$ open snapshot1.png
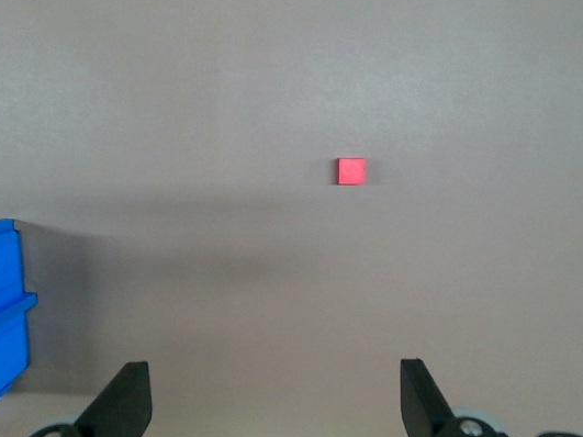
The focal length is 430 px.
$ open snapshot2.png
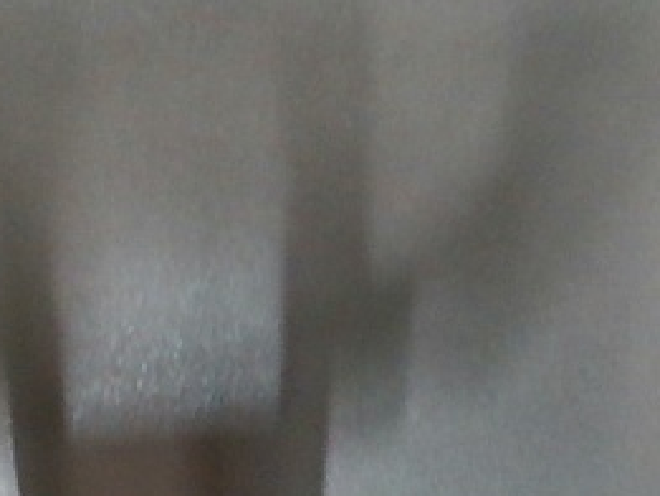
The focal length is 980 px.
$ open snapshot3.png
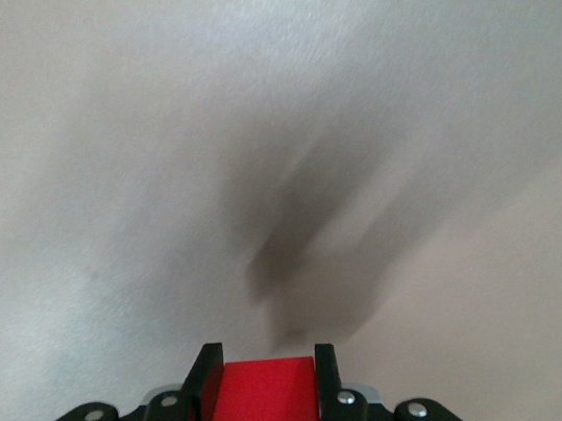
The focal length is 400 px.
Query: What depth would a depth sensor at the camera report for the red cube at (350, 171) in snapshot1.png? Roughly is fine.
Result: 581mm
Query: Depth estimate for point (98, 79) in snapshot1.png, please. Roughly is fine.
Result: 603mm
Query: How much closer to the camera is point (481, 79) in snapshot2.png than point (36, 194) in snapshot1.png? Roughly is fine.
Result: 494mm
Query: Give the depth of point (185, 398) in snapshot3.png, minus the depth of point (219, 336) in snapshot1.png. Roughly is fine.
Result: -549mm
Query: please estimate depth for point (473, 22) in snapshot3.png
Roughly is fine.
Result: 150mm
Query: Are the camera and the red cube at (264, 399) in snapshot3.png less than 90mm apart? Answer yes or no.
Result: no
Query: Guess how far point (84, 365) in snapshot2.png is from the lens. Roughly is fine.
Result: 152mm
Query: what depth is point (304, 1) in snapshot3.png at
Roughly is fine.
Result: 147mm
